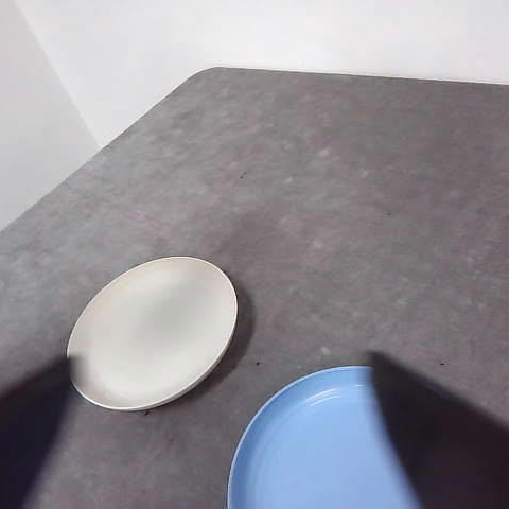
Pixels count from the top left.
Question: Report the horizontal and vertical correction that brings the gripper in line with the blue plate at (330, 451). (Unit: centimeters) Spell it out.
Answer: Right nine centimetres, down twenty-two centimetres

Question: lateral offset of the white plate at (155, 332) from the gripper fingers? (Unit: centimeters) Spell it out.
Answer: Left eight centimetres

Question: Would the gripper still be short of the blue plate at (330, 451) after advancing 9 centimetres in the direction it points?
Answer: Yep

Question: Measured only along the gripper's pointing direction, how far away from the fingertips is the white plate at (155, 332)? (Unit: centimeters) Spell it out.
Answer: Thirty-seven centimetres

